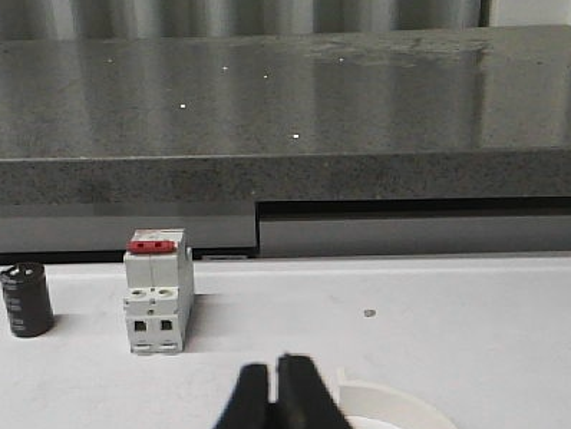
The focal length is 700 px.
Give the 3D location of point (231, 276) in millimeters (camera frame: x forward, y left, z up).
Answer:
(574, 44, -50)

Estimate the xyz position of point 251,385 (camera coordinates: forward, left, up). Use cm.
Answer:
(10.3, 0.5, -2.5)

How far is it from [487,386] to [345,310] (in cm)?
12.1

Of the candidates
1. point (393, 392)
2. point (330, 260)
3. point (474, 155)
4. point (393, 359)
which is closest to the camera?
point (393, 392)

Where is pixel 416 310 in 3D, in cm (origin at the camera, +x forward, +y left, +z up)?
(51.9, -9.6, -7.0)

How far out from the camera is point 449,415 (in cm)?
41.4

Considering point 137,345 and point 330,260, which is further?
point 330,260

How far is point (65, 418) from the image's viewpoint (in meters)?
0.42

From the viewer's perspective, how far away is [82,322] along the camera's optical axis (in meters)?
0.51

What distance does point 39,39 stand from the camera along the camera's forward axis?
1.13 meters

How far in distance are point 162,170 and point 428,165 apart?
20.7 centimetres

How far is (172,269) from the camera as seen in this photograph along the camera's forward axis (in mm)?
467

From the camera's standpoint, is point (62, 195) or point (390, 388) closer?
point (390, 388)

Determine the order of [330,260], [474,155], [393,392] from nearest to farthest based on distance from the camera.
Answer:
1. [393,392]
2. [474,155]
3. [330,260]

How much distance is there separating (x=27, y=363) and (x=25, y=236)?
15.3 cm

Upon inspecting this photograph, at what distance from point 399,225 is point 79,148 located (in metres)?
0.27

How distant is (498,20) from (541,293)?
0.67 metres

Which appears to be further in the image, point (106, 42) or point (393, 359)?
point (106, 42)

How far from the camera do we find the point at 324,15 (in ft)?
3.63

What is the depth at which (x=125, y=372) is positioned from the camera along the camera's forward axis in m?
0.46

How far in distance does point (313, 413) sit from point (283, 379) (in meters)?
0.01

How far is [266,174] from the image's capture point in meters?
0.56

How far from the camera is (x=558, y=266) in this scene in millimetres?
578
